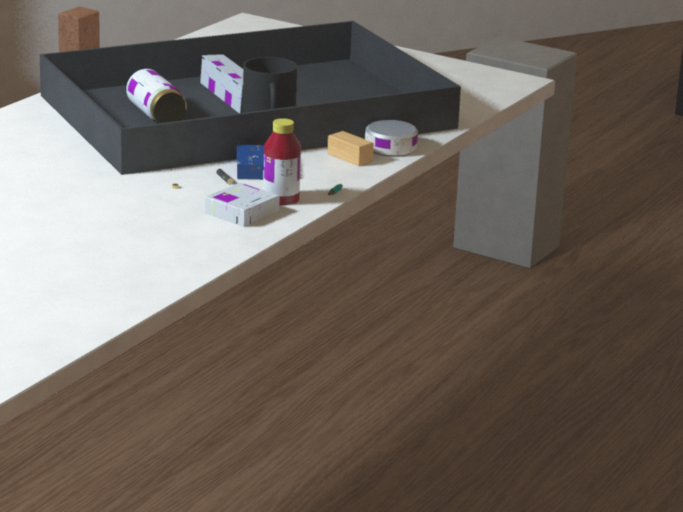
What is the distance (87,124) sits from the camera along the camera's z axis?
2993 mm

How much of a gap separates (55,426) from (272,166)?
1.448m

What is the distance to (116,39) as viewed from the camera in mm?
5948

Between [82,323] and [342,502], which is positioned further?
[342,502]

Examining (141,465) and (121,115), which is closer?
(121,115)

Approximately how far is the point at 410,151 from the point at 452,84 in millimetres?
178

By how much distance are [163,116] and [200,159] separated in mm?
167

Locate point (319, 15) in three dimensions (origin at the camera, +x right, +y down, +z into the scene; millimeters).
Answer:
(-73, -814, 6283)

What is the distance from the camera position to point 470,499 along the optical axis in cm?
381.0

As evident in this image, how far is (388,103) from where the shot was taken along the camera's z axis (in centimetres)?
304.8

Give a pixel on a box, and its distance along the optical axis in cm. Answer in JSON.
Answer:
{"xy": [223, 80], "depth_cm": 318.9}

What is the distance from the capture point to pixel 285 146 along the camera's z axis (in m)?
2.756

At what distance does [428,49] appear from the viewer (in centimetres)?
655.4

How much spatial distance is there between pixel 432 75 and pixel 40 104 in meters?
0.669

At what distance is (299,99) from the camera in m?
3.226

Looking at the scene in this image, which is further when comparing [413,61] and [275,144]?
[413,61]

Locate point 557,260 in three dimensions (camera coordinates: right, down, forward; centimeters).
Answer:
(57.4, 1.2, 494.3)

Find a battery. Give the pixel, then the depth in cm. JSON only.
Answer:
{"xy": [224, 176], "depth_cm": 286.5}

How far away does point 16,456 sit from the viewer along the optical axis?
3900mm
